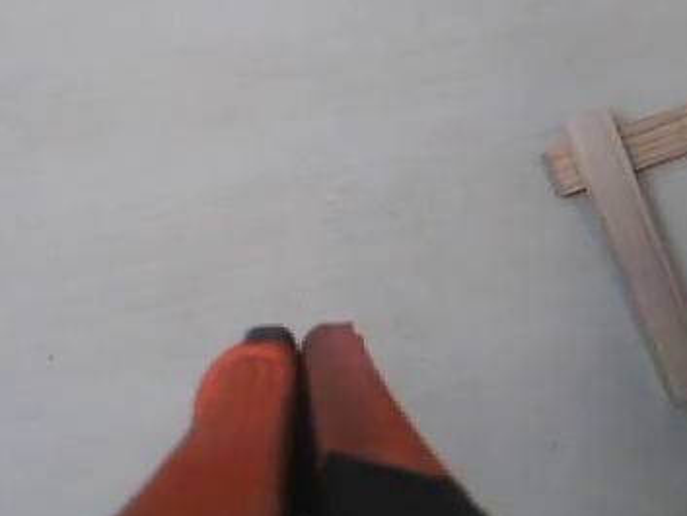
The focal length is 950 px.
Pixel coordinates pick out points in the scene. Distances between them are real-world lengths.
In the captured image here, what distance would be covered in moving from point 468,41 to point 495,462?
0.158 meters

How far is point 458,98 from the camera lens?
1.217ft

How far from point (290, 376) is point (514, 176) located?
28.2 centimetres

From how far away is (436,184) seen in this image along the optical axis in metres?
0.362

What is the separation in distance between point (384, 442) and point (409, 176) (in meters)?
0.274

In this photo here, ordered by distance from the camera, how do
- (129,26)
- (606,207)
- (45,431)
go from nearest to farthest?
(45,431) < (129,26) < (606,207)

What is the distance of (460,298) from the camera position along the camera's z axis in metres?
0.357

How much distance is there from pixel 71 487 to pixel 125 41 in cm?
15.3

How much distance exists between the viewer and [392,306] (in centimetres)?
35.0

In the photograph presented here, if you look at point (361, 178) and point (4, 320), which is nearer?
point (4, 320)

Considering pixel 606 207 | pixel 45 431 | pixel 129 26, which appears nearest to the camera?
pixel 45 431

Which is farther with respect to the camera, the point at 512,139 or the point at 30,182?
the point at 512,139

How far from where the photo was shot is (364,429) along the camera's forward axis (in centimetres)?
9.3

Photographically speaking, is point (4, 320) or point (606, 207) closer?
point (4, 320)

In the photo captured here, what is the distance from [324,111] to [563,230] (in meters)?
0.102

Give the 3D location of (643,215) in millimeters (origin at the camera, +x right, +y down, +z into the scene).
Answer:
(114, -17, 376)

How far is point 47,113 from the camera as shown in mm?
329

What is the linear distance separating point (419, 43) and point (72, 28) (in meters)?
0.133

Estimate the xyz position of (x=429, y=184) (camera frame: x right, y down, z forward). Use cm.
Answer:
(3.2, -2.8, 36.1)

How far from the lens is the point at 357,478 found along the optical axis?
85 mm

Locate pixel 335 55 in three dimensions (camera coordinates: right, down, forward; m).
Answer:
(-0.003, -0.077, 0.361)

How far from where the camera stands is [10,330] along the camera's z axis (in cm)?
31.5

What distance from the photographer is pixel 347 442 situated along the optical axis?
0.297 feet
